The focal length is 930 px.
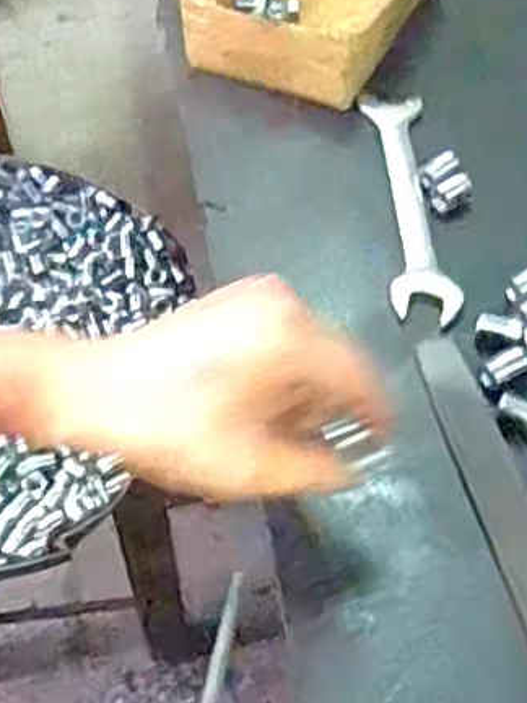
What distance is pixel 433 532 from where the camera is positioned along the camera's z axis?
39.7 centimetres

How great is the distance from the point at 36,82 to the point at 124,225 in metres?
0.918

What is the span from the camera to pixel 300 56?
0.534m

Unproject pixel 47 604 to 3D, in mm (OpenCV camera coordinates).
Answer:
(-193, 225, 834)

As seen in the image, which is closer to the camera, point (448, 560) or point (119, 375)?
point (119, 375)

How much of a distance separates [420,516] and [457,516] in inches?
0.59

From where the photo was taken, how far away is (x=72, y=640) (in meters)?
0.946

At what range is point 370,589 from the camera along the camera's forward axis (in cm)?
39.0

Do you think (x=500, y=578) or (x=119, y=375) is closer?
(x=119, y=375)

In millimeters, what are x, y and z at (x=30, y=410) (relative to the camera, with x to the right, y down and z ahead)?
(-81, 20, 318)

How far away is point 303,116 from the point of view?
0.550 metres

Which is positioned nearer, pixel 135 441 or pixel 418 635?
pixel 135 441

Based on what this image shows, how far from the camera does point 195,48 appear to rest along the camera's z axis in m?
0.557

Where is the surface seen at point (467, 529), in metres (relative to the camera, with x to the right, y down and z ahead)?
(0.083, 0.072, 0.395)

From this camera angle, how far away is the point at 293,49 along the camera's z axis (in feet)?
1.746

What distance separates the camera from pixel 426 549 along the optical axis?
393 mm

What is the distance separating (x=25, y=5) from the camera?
1.638 metres

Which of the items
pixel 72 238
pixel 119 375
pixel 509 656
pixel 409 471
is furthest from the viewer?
pixel 72 238

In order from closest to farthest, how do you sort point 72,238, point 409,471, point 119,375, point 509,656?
point 119,375 → point 509,656 → point 409,471 → point 72,238

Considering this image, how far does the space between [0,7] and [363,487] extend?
4.966 ft

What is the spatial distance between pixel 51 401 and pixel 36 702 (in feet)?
2.289

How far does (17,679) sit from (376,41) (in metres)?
0.708

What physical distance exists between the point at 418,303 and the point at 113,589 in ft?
1.606
